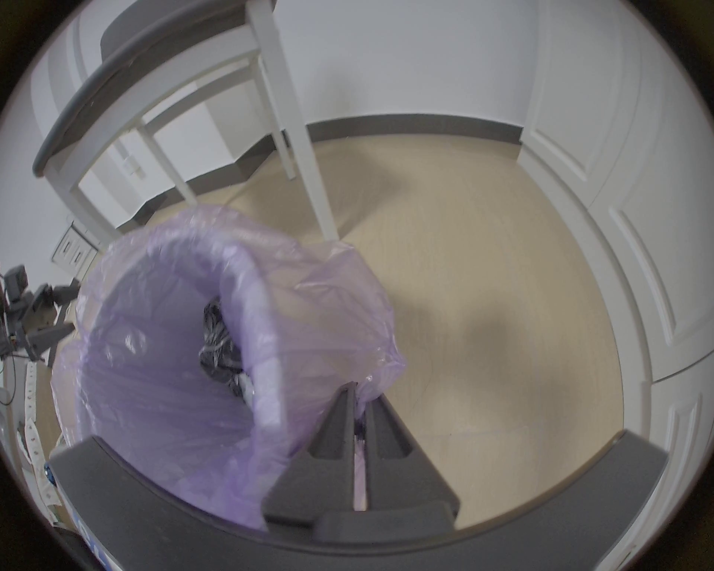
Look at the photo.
Q: is the surface at 467,208 further away than 0.2 meters from cam
Return a boolean.
A: True
Q: Find the depth of the surface at 322,143. (Unit: m) Leave out the unit.
A: 0.727
Q: Work out which of the surface at 198,188 and the surface at 438,241 is closer to the camera.
A: surface at 438,241
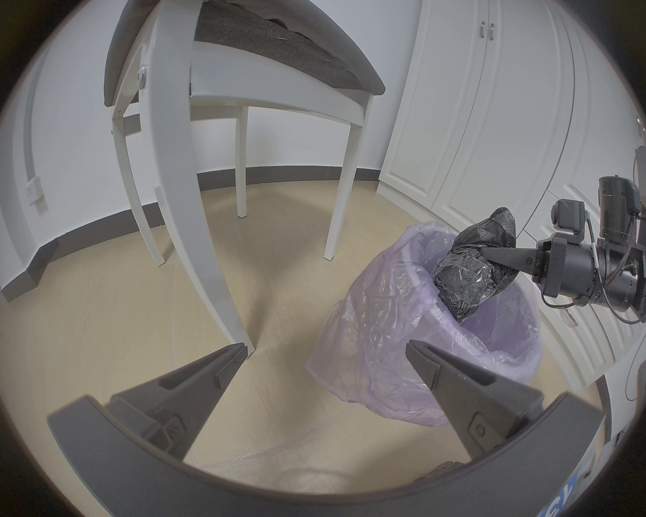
Q: is the surface at 294,118 further away than 0.4 meters from cam
Return a boolean.
A: True
Q: Find the depth of the surface at 338,198. (Unit: m) Leave out the unit.
A: 0.386
Q: Work out which of the surface at 296,405 and the surface at 295,227 is closer to the camera.
A: surface at 296,405
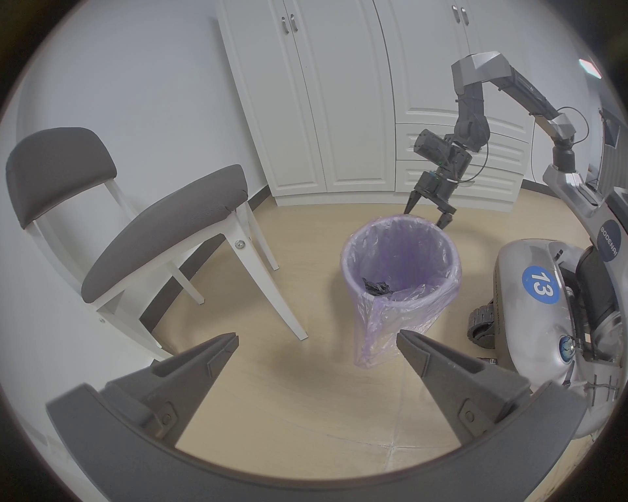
Q: is the surface at 371,121 further away than 0.51 meters from cam
Return a boolean.
A: True
Q: Find the depth of the surface at 314,226. (Unit: m) Leave out the unit.
A: 0.903
Q: Work out which of the surface at 443,146 and the surface at 389,197 is closer to the camera.
A: surface at 443,146
